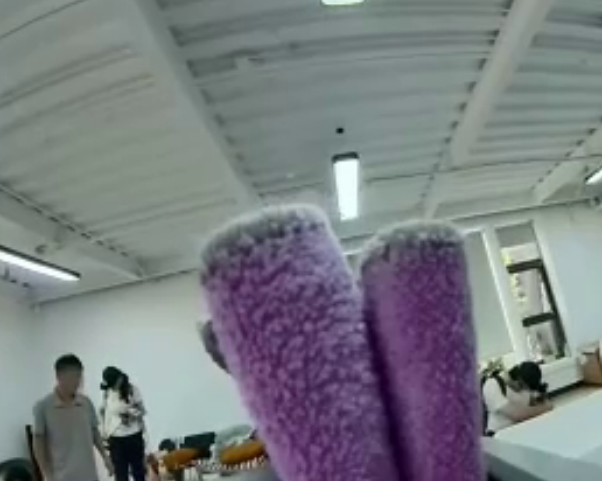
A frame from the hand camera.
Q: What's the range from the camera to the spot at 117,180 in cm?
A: 294 cm
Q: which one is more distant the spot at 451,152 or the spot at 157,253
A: the spot at 157,253
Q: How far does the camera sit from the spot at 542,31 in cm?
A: 176 cm
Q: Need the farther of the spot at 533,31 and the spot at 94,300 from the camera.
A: the spot at 94,300
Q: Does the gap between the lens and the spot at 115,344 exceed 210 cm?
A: yes
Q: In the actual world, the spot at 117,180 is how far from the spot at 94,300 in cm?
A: 255 cm
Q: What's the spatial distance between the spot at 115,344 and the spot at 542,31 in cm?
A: 555 cm
